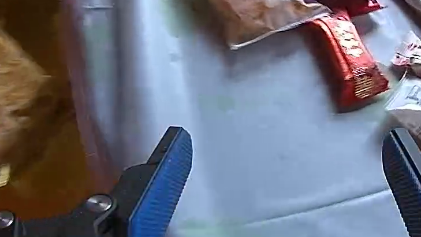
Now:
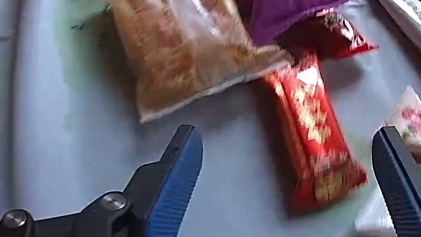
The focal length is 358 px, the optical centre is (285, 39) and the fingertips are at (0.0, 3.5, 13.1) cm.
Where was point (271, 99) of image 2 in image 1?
[319, 34]
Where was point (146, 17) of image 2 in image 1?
out of view
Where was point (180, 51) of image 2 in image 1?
[258, 4]
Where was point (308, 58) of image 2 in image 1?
[341, 12]
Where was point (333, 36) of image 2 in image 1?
out of view
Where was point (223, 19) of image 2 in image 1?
out of view
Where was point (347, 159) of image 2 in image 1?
[375, 70]
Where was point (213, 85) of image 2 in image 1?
[280, 26]
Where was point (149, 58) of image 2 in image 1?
[237, 8]
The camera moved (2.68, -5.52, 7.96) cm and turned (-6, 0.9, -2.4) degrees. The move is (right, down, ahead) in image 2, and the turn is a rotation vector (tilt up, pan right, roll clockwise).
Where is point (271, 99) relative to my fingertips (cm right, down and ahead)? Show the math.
Match in image 1: (319, 34)
Lens distortion: small
Corrected for the turn = (319, 34) rotated by (6, -0.9, 2.4) degrees = (315, -2)
Disparity in y = -2 − 99 = -101 px
Pixels from centre = -2 − 39 = -41 px
Depth = (focal length × move down − pixels from centre × move ahead) ÷ disparity = (358 × (-5.52) − (-41) × 7.96) ÷ (-101) = (-1976.16 − (-326.36)) ÷ (-101) = -1649.8 ÷ (-101) = 16.3 cm
Right of the camera = (x − centre x) × depth ÷ focal length = (271 − 285) × 16.3 ÷ 358 = -0.6 cm
Down from the camera = (y − centre y) × depth ÷ focal length = (99 − 39) × 16.3 ÷ 358 = 2.7 cm
From the fingertips = (right, down, depth) − fingertips = (-0.6, 2.7, 16.3) − (0.0, 3.5, 13.1) = (-0.6, -0.8, 3.2) cm
Is that point where the fingertips would close? no
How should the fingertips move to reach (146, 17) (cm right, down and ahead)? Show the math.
Match in image 1: out of view, so can't triangulate
Depth ≈ 16.0 cm
Right of the camera ≈ -6.6 cm
Down from the camera ≈ -1.0 cm
From the fingertips = (right, down, depth) − fingertips = (-6.6, -1.0, 16.0) − (0.0, 3.5, 13.1) = (-6.6, -4.5, 2.9) cm
Is that point where the fingertips would close? no
